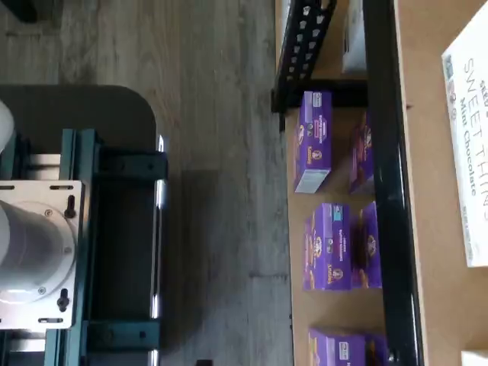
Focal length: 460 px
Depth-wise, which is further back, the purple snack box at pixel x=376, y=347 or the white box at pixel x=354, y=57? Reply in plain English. The more distant is the white box.
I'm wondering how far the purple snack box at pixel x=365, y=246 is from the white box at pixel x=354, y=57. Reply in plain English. Just about 40.8 centimetres.
